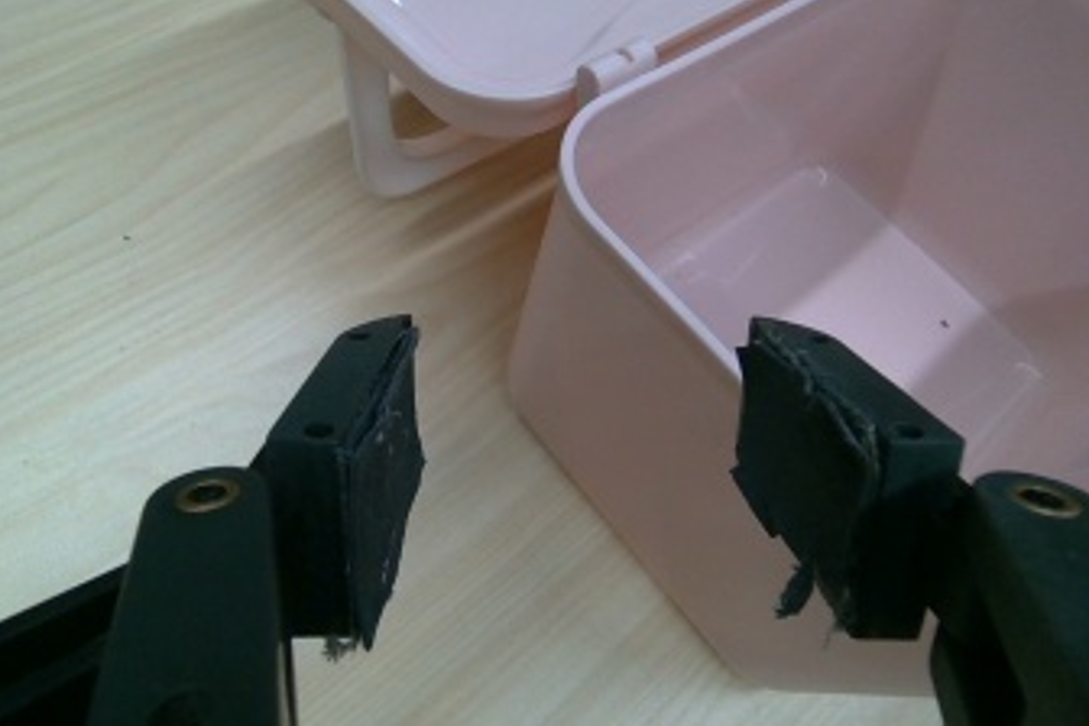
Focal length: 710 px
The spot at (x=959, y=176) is 4 cm above the table.
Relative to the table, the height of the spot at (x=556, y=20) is 10 cm.
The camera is 24 cm above the table.
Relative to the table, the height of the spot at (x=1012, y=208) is 5 cm.
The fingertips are 14 cm off the table.
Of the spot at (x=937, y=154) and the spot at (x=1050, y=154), the spot at (x=1050, y=154) is higher.
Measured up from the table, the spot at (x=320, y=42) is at 0 cm.
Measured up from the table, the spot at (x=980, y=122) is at 7 cm.
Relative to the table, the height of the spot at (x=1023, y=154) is 7 cm.
